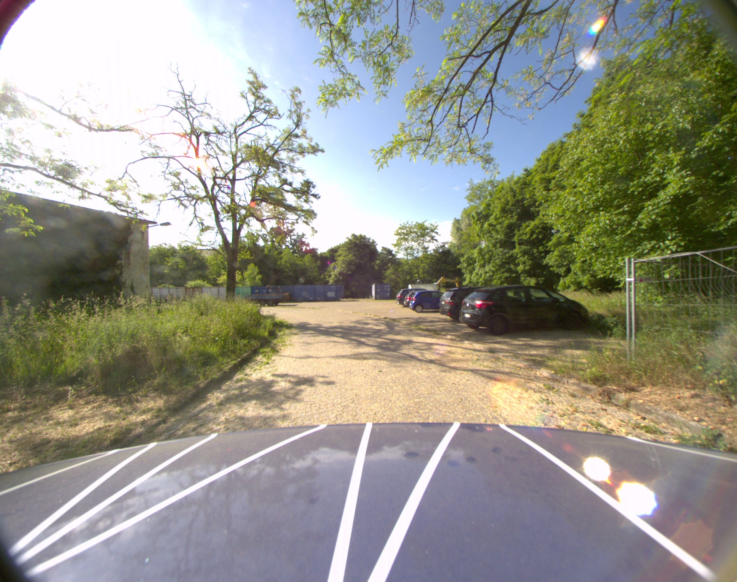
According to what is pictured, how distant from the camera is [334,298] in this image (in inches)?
1576

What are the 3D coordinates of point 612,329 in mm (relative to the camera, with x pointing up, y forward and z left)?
(-1083, 7871, -7375)

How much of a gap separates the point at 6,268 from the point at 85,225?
3347mm

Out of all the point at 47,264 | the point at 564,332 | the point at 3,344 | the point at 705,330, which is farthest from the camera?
the point at 47,264

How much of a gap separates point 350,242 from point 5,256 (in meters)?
46.5

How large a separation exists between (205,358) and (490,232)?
113 feet

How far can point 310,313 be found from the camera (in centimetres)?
1961

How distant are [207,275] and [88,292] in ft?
164

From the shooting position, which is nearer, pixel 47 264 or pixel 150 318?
pixel 150 318

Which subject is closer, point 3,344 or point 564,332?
point 3,344

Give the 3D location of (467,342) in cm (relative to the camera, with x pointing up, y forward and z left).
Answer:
(-154, 816, -308)

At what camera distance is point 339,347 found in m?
8.05

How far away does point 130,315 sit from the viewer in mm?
6575

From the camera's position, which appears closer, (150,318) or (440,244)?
(150,318)

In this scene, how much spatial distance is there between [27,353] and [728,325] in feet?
45.0

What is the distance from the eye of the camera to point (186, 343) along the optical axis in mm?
5612

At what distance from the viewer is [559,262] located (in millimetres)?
21944

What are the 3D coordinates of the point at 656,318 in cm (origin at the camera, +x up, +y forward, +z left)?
(-65, 695, -768)

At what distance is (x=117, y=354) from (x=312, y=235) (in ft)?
52.5

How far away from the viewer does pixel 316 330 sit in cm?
1164

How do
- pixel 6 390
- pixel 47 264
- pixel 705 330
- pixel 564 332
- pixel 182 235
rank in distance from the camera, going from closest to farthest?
1. pixel 6 390
2. pixel 705 330
3. pixel 564 332
4. pixel 47 264
5. pixel 182 235

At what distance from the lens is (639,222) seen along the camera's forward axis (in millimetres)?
10202

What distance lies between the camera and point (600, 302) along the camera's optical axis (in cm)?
1002
